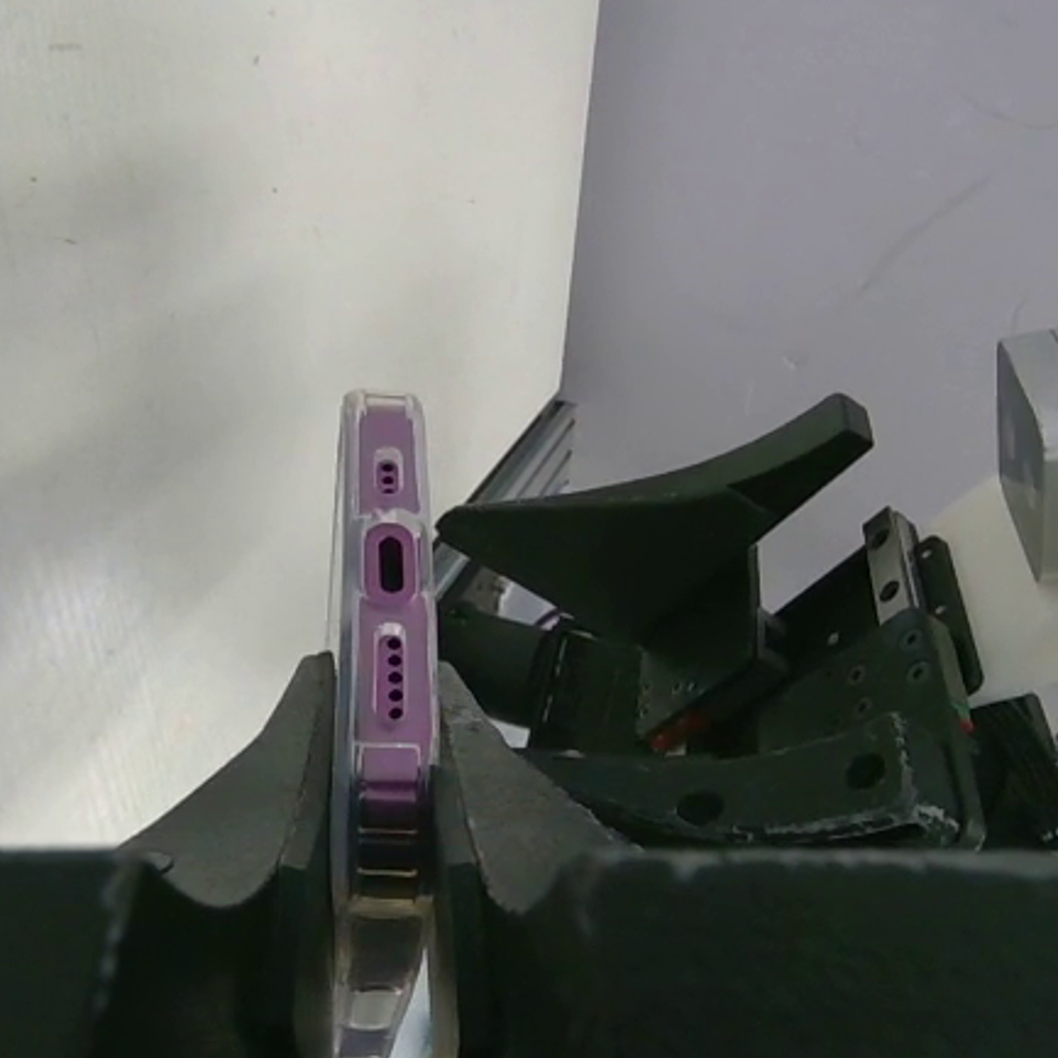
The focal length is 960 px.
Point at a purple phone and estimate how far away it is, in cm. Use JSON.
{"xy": [384, 599], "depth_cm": 11.9}
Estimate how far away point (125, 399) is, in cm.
27.9
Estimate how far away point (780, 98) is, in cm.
61.8
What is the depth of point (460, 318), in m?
0.512
